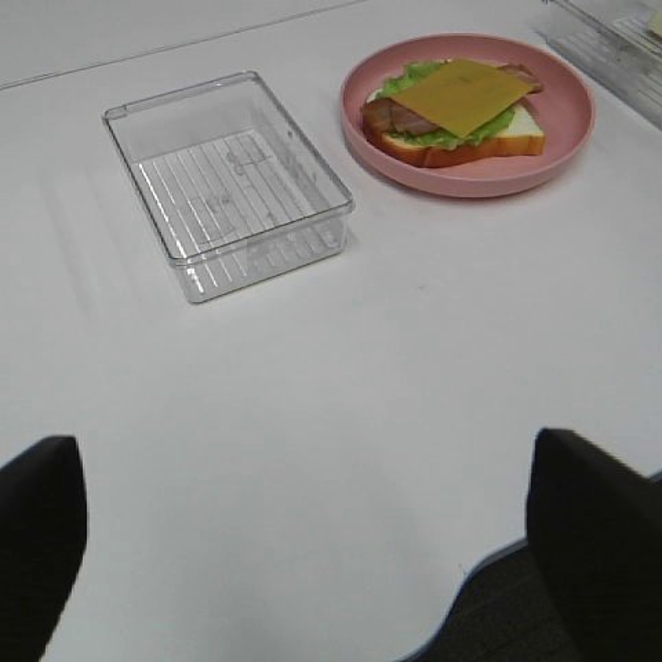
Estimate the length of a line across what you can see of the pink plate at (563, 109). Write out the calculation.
Real span ~ 20.3 cm
Edges: (341, 115), (593, 115)
Apparent span = 593 - 341 = 252 px
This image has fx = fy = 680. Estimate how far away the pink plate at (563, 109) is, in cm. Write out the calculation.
Depth = focal length * real span / apparent span = 680 * 20.3 / 252 = 54.8 cm
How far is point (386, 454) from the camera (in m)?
0.395
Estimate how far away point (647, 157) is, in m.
0.564
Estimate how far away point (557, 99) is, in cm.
59.0
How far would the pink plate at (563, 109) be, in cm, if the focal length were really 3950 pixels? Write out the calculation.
Depth = focal length * real span / apparent span = 3950 * 20.3 / 252 = 318.2 cm
